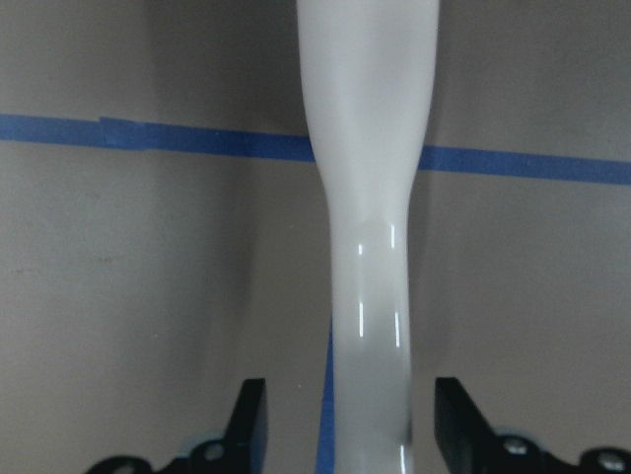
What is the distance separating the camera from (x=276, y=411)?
0.220 metres

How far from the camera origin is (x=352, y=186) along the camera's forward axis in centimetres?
13.2

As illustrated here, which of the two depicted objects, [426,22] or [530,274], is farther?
[530,274]

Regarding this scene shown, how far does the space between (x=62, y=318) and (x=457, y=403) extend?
0.166 m

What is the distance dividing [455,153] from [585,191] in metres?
0.061

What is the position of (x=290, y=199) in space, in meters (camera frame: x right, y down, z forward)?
(-0.013, -0.014, 0.188)

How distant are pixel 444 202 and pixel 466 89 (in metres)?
0.046

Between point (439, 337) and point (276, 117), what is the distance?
0.408ft

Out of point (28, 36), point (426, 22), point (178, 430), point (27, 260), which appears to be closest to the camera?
point (426, 22)

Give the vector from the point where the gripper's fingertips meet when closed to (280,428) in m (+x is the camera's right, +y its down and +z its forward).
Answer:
(-0.031, 0.035, 0.064)

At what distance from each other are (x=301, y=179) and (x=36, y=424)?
0.171 meters

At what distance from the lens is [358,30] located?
0.399 ft

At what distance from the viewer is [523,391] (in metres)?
0.227

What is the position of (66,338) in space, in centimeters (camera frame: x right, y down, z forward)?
(-11.3, 4.6, 20.1)

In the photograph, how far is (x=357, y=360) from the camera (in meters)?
0.133

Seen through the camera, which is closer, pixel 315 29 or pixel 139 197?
pixel 315 29

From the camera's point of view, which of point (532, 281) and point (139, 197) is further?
point (532, 281)

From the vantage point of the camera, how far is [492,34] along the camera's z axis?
0.570 feet

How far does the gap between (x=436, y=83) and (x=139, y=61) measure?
0.113 meters

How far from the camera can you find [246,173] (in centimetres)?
18.4

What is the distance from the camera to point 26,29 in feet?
0.532

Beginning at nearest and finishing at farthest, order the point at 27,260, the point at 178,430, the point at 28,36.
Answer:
the point at 28,36 < the point at 27,260 < the point at 178,430

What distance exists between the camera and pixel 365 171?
5.15 inches

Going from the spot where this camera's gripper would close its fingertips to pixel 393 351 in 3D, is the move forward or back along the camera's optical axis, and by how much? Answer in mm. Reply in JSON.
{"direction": "back", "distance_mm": 26}

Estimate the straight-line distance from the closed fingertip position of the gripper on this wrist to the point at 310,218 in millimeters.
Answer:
75

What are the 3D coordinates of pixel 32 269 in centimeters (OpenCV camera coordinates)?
(-12.1, 1.5, 19.0)

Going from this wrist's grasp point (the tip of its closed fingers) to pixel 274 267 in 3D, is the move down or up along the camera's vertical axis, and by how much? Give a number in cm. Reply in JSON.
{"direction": "up", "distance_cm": 4.6}
